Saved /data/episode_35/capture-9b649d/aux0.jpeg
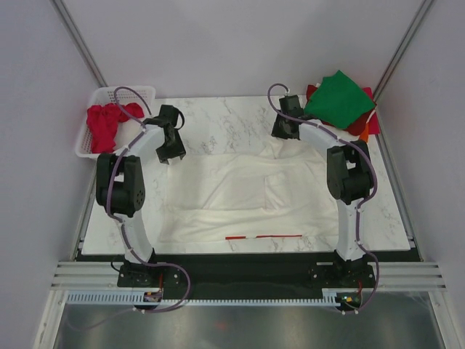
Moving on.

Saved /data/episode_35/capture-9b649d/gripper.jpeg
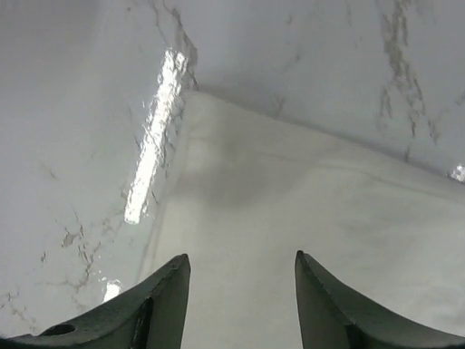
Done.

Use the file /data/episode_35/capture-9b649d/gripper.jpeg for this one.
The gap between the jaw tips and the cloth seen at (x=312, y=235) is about 0.067 m.
